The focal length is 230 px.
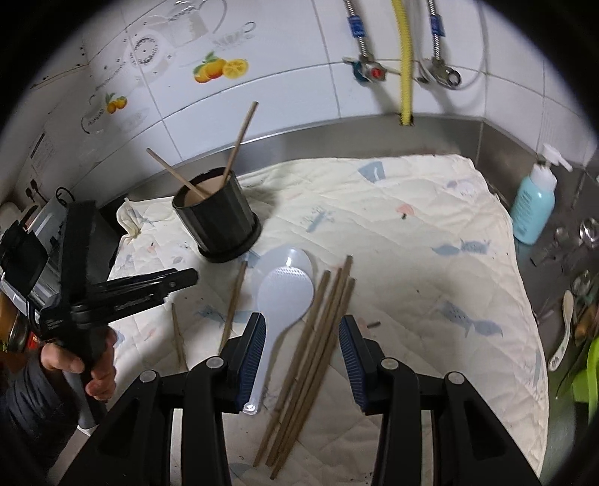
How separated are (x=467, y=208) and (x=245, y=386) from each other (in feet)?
1.21

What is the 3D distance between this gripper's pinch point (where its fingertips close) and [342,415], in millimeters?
121

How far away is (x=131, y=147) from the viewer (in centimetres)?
36.2

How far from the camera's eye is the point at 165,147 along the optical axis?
38.0 cm

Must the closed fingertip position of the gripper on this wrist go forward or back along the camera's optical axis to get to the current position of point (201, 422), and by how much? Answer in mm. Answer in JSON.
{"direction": "back", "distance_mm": 81}

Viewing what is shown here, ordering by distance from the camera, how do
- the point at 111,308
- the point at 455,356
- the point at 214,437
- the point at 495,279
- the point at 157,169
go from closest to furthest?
the point at 214,437, the point at 111,308, the point at 455,356, the point at 495,279, the point at 157,169

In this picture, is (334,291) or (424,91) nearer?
(334,291)

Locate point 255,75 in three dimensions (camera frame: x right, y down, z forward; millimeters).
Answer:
(-76, -308, 292)

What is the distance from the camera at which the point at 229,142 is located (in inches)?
15.32

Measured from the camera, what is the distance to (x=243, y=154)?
0.38 metres

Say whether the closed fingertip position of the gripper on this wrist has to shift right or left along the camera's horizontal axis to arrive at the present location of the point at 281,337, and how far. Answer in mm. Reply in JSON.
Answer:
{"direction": "left", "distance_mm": 22}

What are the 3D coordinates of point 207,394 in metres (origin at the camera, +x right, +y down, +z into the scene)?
(-0.030, 0.044, 0.060)

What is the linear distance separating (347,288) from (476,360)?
17.0cm

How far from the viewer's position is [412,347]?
0.20 metres

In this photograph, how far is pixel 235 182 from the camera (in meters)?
0.30

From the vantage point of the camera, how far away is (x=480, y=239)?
24.1 cm

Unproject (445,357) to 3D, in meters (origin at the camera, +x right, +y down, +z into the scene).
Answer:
(0.143, 0.099, 0.178)

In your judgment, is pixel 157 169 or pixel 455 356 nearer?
pixel 455 356

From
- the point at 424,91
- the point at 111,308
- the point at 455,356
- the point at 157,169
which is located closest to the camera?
the point at 111,308

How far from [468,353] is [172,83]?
1.942ft

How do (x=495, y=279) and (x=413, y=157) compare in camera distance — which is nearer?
(x=495, y=279)

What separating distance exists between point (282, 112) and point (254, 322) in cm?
37.7

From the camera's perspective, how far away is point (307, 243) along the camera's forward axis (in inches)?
12.72

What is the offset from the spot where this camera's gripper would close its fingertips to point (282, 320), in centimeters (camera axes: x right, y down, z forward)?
(-2.2, 3.4, 12.3)

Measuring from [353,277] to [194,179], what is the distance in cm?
28.7

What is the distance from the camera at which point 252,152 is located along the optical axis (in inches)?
15.06

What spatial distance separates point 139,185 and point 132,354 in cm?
37.7
